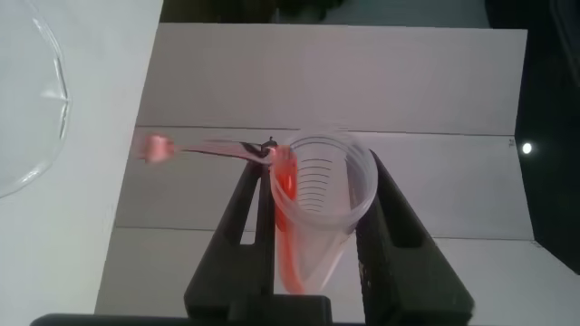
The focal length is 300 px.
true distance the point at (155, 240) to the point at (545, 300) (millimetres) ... 1249
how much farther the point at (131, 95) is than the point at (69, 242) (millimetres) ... 98
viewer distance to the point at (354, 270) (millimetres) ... 891
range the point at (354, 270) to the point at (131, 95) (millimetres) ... 777
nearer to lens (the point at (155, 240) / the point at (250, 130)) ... point at (155, 240)
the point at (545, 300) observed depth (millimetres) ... 899
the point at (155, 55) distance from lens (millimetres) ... 1138
